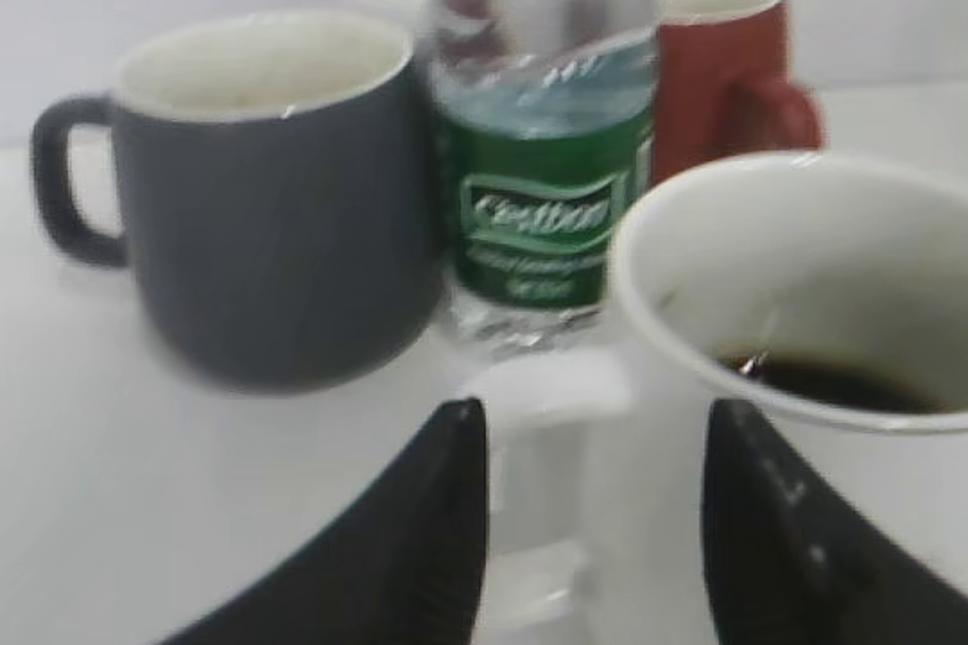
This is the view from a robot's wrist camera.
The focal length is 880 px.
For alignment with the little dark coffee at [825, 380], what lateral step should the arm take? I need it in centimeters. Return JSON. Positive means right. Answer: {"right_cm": 5.5}
